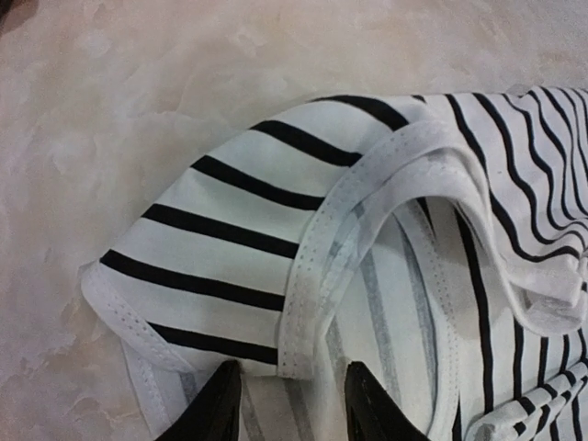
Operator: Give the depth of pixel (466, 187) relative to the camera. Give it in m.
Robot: 0.073m
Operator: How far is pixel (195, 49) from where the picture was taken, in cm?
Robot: 11.9cm
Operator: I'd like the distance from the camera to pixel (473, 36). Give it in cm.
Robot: 13.7cm
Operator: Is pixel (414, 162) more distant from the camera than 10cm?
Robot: No
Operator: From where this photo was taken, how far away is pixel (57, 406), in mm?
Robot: 89mm
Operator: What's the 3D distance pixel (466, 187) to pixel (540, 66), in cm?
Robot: 15.9cm
